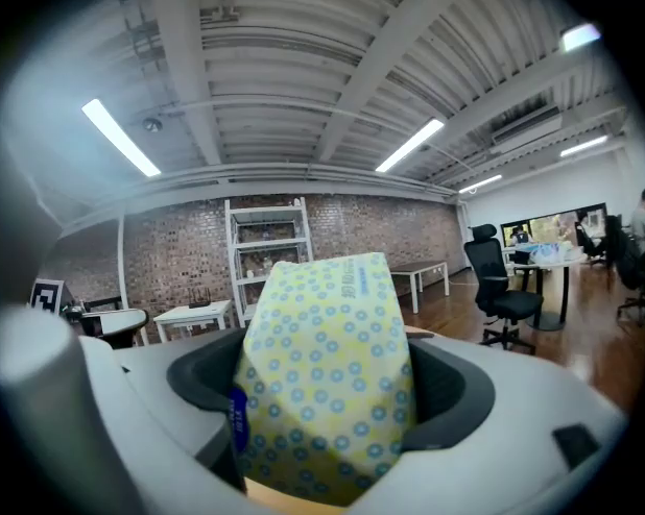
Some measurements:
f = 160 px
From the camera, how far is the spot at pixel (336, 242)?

The range from the camera to the spot at pixel (336, 242) is 2.780 metres.

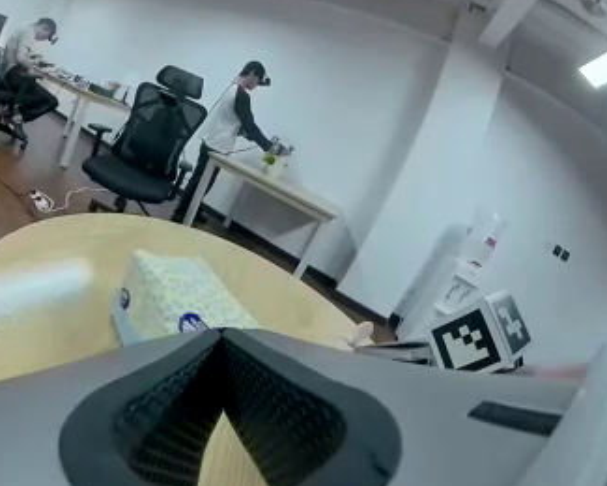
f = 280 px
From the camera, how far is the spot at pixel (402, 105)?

The range from the camera to the spot at pixel (402, 105) is 2.455 metres.

